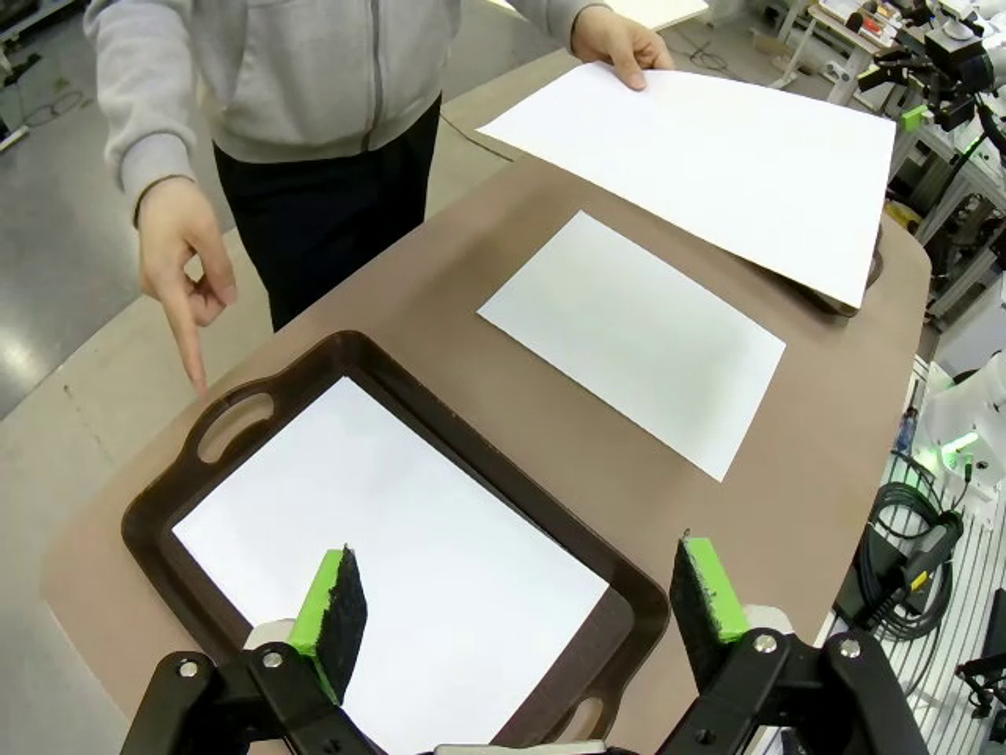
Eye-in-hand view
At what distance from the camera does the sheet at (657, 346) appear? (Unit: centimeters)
The depth is 58.2 centimeters.
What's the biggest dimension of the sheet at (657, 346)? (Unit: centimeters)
I'd guess 29.4 centimeters.
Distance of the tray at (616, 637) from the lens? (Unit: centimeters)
Roughly 42.7 centimeters.
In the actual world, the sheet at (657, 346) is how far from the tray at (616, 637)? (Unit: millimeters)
That's roughly 300 millimeters.
